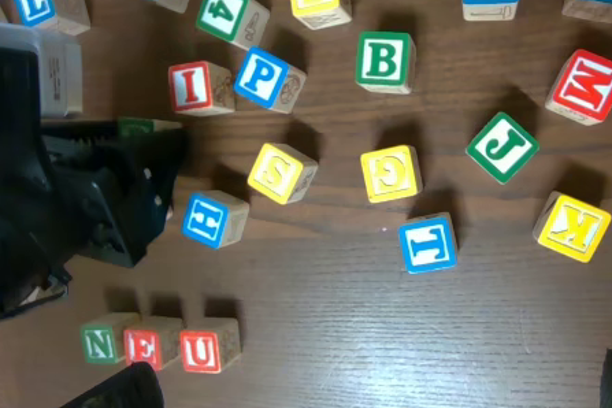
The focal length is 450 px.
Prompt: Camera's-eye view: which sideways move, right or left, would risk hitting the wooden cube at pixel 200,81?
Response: left

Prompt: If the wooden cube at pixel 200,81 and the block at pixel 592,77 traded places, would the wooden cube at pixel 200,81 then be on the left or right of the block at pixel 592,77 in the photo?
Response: right

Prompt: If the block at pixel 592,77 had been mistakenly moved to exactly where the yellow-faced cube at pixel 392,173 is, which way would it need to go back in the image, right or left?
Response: right

